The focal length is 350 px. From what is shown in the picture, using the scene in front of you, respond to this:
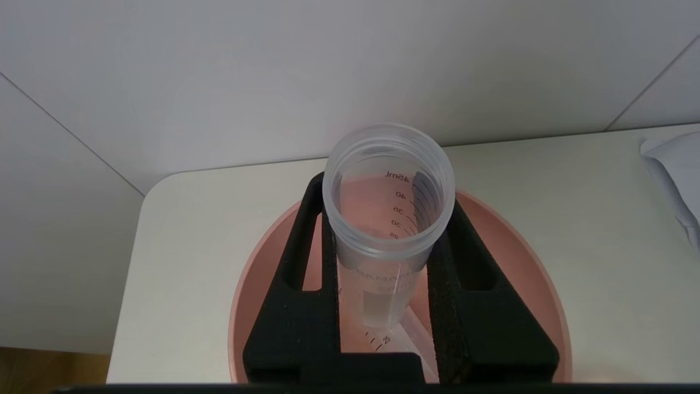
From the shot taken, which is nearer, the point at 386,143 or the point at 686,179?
the point at 386,143

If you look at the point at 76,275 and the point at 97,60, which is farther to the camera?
the point at 76,275

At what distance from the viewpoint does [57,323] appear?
551 millimetres

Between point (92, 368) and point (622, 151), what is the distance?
3.822 ft

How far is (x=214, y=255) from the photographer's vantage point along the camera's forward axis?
24.9 centimetres

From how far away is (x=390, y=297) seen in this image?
0.12 m

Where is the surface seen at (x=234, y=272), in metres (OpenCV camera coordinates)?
(-0.077, 0.054, 0.243)

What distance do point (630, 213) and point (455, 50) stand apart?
0.18 metres

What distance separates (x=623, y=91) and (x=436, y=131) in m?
0.14

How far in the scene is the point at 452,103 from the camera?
245 millimetres

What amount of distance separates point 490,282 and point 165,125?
0.22m

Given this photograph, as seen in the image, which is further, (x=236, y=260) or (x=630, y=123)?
(x=630, y=123)

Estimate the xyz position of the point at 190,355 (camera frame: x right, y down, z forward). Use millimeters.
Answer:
(-98, 102, 220)

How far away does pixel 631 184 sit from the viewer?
26.7cm

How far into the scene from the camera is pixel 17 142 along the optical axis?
225 millimetres

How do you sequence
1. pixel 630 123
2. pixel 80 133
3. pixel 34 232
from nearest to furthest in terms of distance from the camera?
pixel 80 133 < pixel 630 123 < pixel 34 232

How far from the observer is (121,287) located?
1.526ft

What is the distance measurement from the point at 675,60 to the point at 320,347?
0.988 feet

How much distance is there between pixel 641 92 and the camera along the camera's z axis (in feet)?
0.84

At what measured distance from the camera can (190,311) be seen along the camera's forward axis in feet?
0.76

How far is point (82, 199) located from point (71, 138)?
8.3cm

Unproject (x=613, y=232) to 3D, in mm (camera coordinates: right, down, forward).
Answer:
(191, 27, 250)

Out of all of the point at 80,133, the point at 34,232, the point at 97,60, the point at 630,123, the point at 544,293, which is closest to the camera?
the point at 544,293
